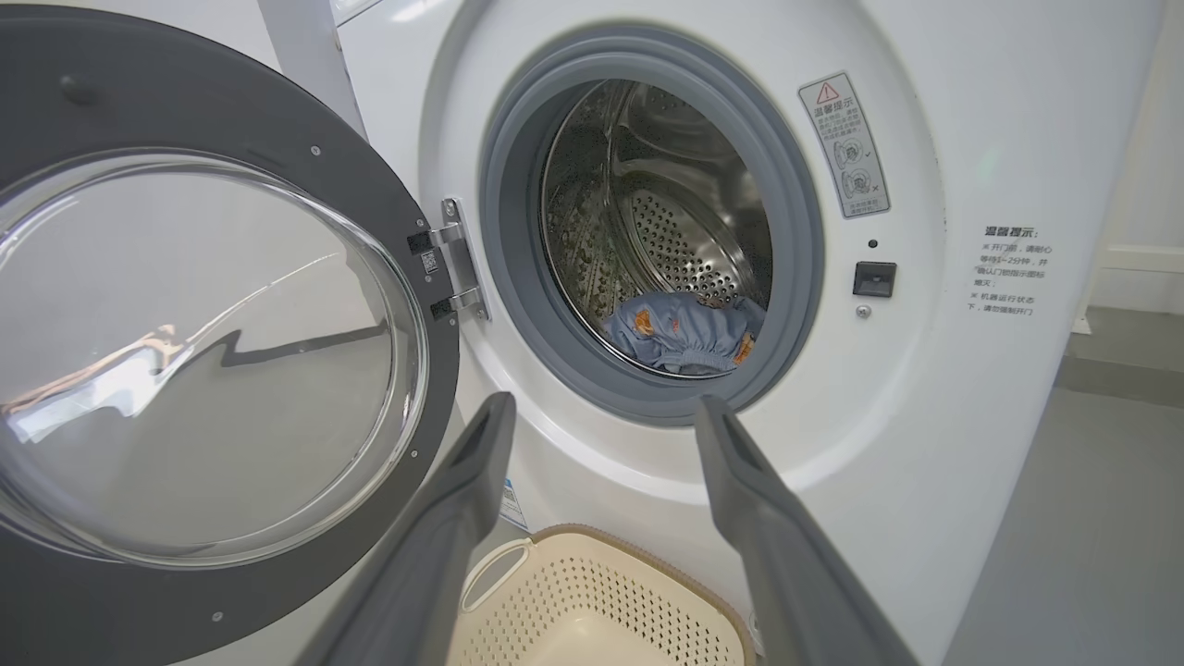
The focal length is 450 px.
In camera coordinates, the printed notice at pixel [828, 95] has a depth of 9.6 inches.
